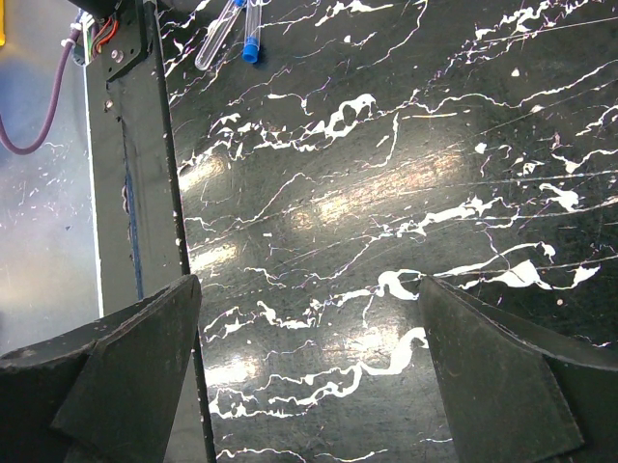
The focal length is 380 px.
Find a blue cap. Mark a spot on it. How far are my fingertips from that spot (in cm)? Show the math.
Where the fingertips would meet: pixel (308, 285), depth ≈ 14.9 cm
Blue cap: pixel (252, 45), depth ≈ 32.4 cm
Forward = object depth − fingertip depth = 32.4 − 14.9 = 17.5 cm
Right of the fingertips ≈ -5.0 cm
Down from the fingertips ≈ -18.3 cm
Straight-line distance = √(forward² + right² + down²) = √(17.5² + (-5.0)² + (-18.3)²) = 25.8 cm
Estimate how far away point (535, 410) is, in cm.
7.2
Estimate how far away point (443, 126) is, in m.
0.245
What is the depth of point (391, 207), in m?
0.256
